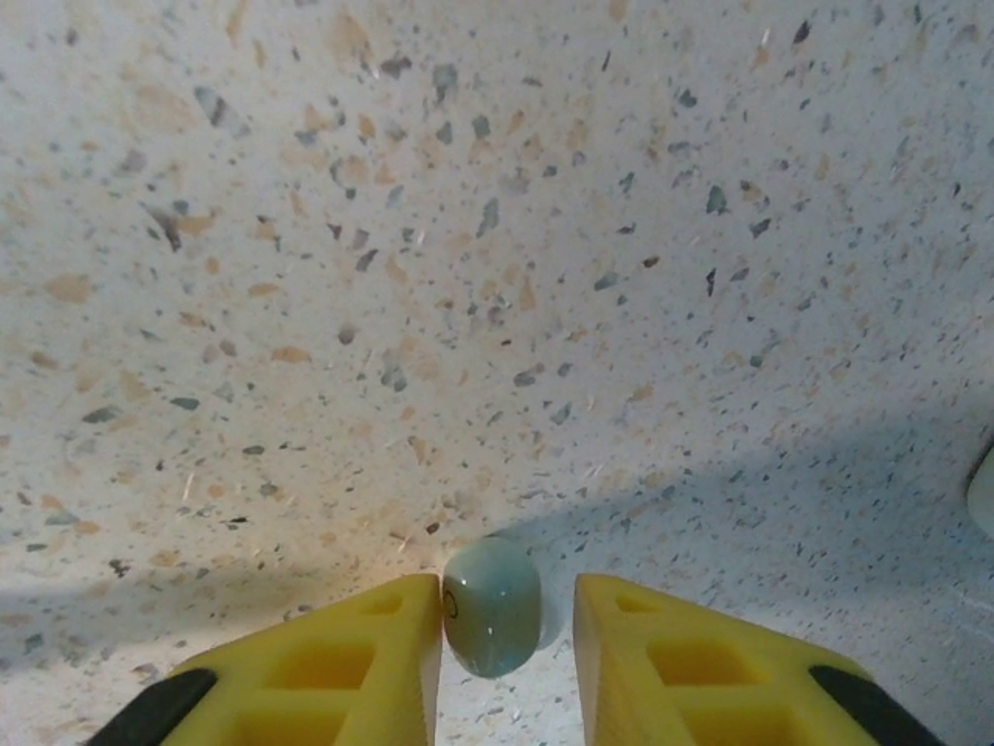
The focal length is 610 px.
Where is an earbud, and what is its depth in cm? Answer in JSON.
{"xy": [493, 625], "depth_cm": 9.0}
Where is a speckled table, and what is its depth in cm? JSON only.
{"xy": [466, 233], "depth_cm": 6.9}
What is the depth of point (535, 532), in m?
0.101
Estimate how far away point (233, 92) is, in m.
0.054
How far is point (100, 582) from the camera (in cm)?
7.4
